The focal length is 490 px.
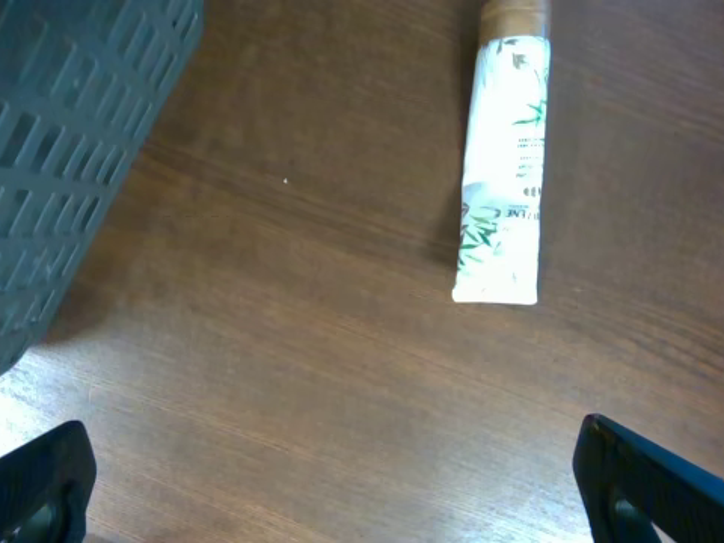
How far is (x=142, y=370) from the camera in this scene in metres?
0.375

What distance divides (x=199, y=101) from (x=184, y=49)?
3.8 cm

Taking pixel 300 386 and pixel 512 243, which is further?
pixel 300 386

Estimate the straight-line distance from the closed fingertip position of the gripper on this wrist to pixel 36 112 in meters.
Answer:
0.214

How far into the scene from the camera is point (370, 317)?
38.1 cm

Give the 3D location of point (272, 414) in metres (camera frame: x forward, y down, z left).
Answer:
(0.382, 0.112, 0.071)

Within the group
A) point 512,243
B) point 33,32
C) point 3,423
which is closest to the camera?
point 33,32

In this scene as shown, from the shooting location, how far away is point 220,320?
376mm

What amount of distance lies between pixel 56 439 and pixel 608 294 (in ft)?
1.282

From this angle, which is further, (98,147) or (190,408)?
(190,408)

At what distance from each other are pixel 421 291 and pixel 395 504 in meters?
0.171

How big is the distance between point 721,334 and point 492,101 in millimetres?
259

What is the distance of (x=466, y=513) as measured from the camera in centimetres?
39.2

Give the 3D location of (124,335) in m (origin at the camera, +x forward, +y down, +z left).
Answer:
(0.373, 0.050, 0.186)

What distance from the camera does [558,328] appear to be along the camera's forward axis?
0.388 metres

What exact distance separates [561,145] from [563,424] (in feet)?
0.713

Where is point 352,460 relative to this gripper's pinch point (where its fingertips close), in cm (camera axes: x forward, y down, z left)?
(29.1, 11.6, 0.3)

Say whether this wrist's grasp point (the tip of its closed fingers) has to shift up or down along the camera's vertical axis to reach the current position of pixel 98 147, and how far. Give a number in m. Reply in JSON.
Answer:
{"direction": "up", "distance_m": 0.111}

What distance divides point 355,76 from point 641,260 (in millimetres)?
262

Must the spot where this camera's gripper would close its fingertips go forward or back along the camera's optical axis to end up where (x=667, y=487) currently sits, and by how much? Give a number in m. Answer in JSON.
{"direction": "back", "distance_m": 0.024}

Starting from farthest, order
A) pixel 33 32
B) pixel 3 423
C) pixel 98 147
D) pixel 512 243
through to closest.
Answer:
pixel 3 423
pixel 512 243
pixel 98 147
pixel 33 32

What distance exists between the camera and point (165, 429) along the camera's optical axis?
1.242 ft

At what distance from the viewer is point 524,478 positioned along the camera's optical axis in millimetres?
393

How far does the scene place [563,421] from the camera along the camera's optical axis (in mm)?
392

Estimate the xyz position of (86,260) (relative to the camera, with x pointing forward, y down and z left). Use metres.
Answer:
(0.369, -0.009, 0.214)

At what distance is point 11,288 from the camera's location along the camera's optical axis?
0.279 meters

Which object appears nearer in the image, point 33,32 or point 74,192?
point 33,32
